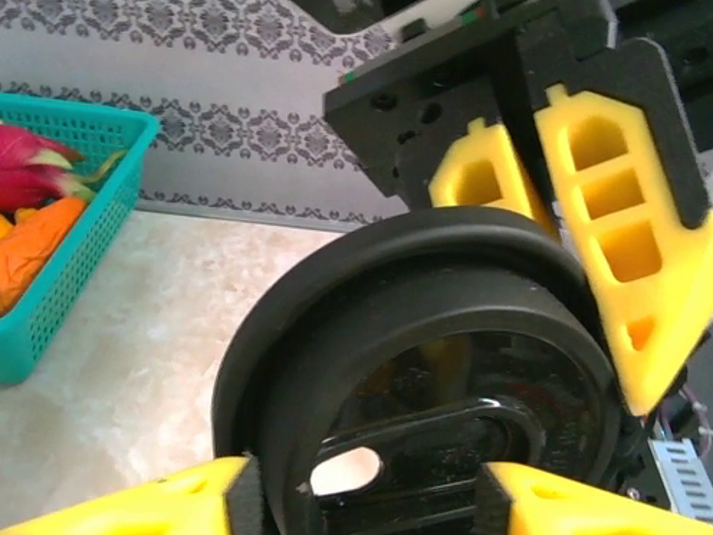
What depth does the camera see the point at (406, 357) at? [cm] 10.3 centimetres
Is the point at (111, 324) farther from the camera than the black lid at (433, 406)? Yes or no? Yes
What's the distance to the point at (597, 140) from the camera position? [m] 0.116 metres
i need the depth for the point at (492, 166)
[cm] 12.2 centimetres
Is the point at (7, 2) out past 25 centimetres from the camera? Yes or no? Yes
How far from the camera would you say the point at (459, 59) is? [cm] 13.2 centimetres
